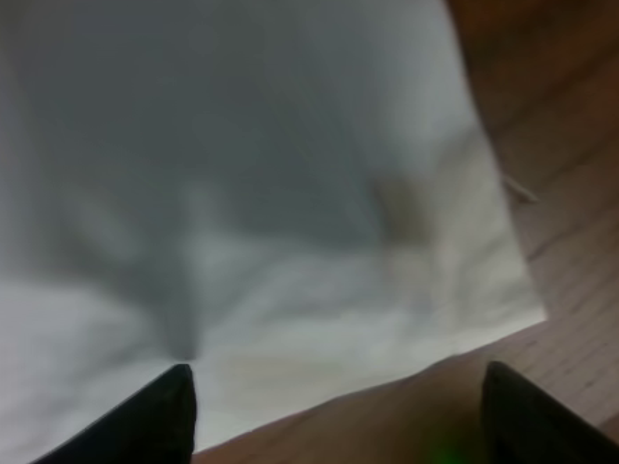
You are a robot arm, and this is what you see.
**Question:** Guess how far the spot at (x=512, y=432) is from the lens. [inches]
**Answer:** 3.1

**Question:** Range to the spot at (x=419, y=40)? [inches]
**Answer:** 3.4

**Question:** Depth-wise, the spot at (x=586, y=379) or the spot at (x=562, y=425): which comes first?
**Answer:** spot at (x=562, y=425)

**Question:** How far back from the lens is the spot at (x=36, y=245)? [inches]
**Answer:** 4.1

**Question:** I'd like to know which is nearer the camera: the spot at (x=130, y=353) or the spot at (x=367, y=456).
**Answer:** spot at (x=130, y=353)

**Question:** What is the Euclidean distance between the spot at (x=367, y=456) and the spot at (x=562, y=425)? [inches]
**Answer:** 3.4

